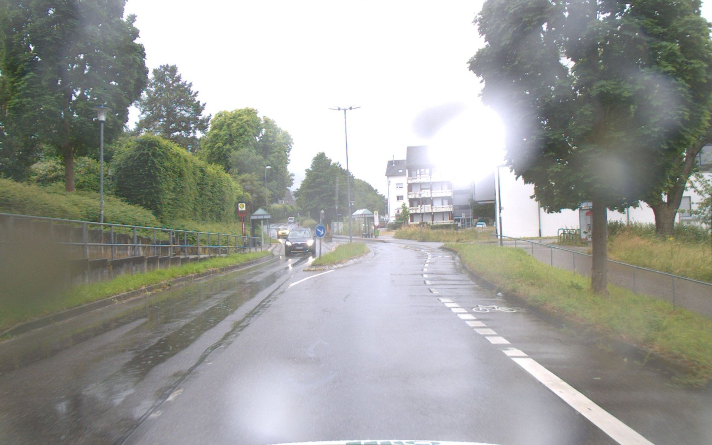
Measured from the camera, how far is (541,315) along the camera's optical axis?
1081cm

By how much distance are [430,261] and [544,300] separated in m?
13.2

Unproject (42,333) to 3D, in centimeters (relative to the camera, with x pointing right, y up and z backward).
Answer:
(-539, -184, -1013)

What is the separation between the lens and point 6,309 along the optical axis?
33.6 feet

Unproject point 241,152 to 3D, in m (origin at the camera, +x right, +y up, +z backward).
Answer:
(-14.44, 7.61, -71.66)

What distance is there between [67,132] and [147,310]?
11.2 meters

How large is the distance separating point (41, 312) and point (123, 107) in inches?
571

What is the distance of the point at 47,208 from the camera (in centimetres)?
1698

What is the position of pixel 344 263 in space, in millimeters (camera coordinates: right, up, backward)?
(-653, -1636, -23003)

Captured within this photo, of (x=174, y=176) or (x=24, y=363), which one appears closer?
(x=24, y=363)

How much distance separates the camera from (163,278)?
689 inches

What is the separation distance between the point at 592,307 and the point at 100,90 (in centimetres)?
1955

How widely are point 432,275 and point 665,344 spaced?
11.3 meters

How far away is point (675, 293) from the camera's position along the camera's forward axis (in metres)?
17.4

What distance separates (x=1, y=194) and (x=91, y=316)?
539 cm

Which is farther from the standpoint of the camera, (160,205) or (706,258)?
(160,205)

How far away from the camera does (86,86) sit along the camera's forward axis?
25.6 m

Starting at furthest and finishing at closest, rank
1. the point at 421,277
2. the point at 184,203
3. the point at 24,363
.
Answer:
1. the point at 184,203
2. the point at 421,277
3. the point at 24,363

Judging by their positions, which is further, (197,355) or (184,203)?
(184,203)

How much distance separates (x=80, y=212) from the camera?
745 inches

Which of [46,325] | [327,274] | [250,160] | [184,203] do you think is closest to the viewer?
[46,325]

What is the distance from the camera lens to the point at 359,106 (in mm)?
36064

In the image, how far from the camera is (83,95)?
24.2 metres
